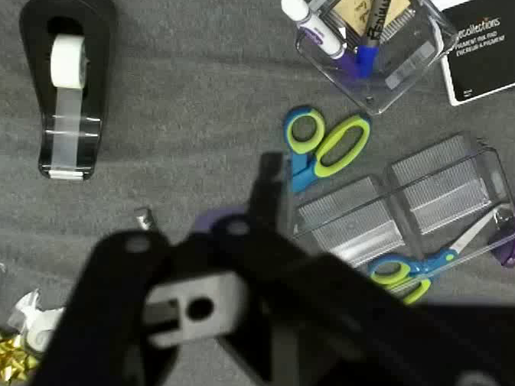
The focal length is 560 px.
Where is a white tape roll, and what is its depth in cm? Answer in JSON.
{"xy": [68, 60], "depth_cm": 43.4}
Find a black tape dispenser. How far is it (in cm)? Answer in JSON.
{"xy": [68, 21], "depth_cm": 45.3}
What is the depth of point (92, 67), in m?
0.46
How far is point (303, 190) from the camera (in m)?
0.60
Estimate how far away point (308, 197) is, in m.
0.60
